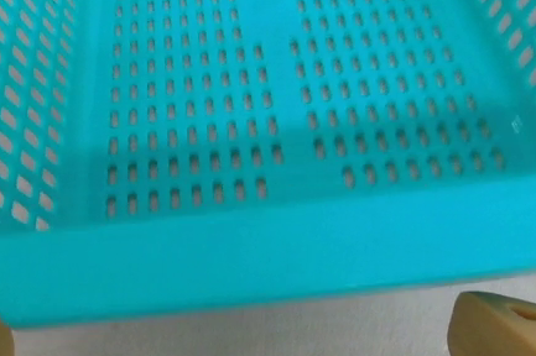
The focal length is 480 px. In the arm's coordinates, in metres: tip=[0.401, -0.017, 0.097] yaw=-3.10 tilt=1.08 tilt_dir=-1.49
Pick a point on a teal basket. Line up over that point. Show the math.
Teal basket: at (142, 79)
Going straight down, the gripper lands at: (225, 317)
Offset right in the image ≈ -0.046 m
Offset up in the image ≈ 0.137 m
Image right, in the arm's axes = (cos(yaw), sin(yaw)) = (cos(-3.10), sin(-3.10)) = (-0.999, -0.042)
Image up, in the arm's axes = (-sin(yaw), cos(yaw)) = (0.042, -0.999)
Move = offset right * image right + offset up * image up = -0.046 * (-0.999, -0.042) + 0.137 * (0.042, -0.999) = (0.052, -0.135) m
New position = tip + move = (0.401, -0.017) + (0.052, -0.135) = (0.453, -0.152) m
Distance to move = sqrt(0.052^2 + (-0.135)^2) = 0.145 m
Lined up before moving (within 0.02 m)? 0.145 >= 0.02, so no
